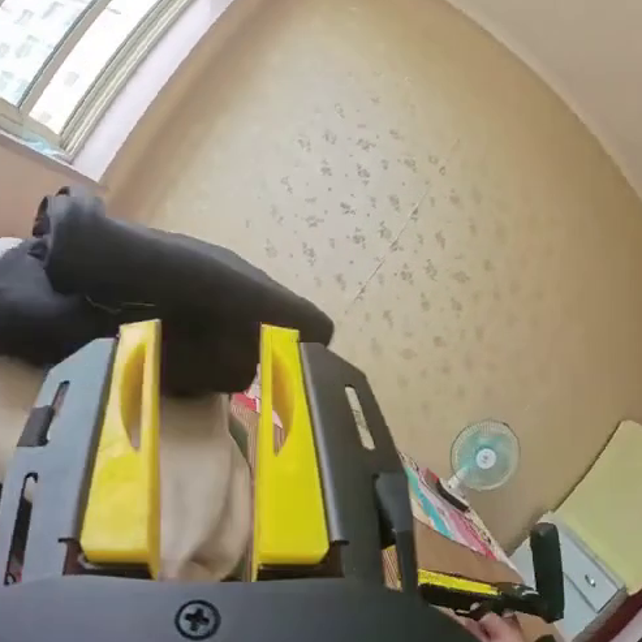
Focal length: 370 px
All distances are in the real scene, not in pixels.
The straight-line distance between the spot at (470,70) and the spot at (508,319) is 1.6 m.
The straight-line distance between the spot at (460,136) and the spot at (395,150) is 0.5 m.
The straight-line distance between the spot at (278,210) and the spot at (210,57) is 1.1 m.
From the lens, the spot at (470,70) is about 2.0 m away.
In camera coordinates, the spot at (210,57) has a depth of 1.9 m.
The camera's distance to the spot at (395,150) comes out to 2.0 m.
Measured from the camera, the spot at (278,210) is 2.0 m away.
